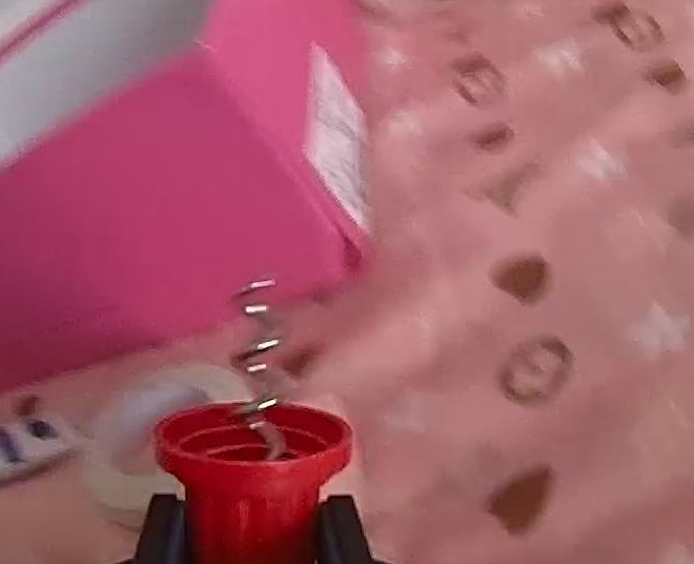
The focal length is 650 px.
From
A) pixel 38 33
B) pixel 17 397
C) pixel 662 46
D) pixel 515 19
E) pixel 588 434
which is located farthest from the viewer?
pixel 38 33

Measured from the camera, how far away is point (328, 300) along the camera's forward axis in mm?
237

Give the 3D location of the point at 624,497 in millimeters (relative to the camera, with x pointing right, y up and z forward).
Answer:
(68, -49, 139)

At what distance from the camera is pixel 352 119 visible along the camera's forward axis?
27.6 centimetres

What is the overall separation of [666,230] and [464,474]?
0.100 m

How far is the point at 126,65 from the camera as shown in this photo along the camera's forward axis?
0.422 metres

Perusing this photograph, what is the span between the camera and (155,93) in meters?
0.177

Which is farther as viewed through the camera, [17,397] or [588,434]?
[17,397]

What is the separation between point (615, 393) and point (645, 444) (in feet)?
0.059

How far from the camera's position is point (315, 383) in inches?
8.17

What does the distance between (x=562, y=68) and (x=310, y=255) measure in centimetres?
14.2

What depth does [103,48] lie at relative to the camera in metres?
0.411

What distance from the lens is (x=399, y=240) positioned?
0.776 ft

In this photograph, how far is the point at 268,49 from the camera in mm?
208

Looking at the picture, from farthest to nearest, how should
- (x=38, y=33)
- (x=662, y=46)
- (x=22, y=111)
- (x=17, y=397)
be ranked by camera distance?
(x=22, y=111)
(x=38, y=33)
(x=17, y=397)
(x=662, y=46)

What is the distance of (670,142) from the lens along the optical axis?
0.210 metres

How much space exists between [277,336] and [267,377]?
21 millimetres

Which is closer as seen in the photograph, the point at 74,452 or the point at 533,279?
the point at 533,279

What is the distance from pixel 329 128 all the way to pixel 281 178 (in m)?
0.048

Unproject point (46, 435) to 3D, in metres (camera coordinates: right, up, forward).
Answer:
(-0.127, -0.064, 0.248)

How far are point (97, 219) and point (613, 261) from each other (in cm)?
17.2

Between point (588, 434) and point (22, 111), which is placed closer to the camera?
point (588, 434)

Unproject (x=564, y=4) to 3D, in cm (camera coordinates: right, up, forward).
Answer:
(11.9, 14.8, 31.0)
